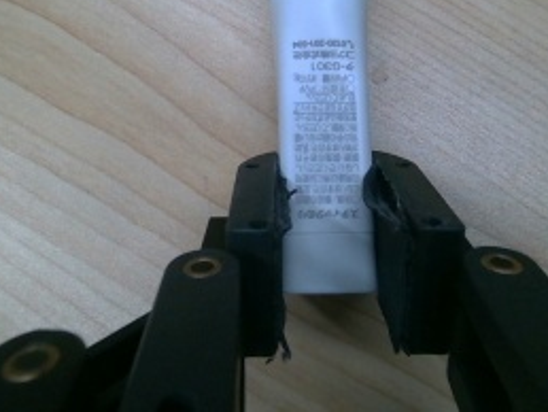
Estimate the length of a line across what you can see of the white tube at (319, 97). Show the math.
Physical size ≈ 1.5 cm
Opposite edges: (279, 99), (366, 96)
Size in the image = √((366 − 279)² + (99 − 96)²) = 87 px
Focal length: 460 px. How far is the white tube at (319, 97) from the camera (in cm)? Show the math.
Distance from the camera = focal length × physical size / size in the image = 460 × 1.5 / 87 = 7.9 cm
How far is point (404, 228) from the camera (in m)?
0.07
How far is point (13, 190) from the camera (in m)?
0.12
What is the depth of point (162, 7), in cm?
12.7
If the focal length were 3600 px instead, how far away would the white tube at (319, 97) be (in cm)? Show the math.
Distance from the camera = focal length × physical size / size in the image = 3600 × 1.5 / 87 = 62.1 cm
